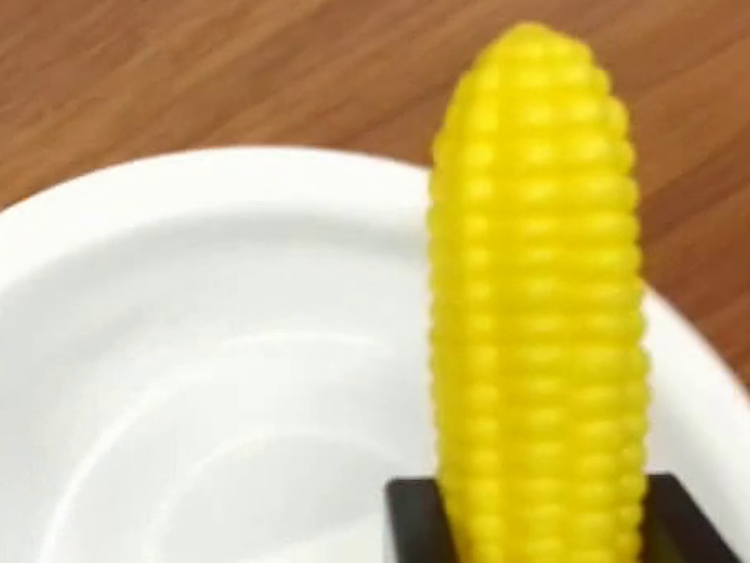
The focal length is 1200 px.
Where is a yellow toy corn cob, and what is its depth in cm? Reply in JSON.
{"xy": [533, 196], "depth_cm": 14.6}
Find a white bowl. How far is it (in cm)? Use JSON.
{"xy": [114, 420], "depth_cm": 28.0}
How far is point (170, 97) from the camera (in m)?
0.282
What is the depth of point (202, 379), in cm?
27.7
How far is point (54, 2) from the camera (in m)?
0.279
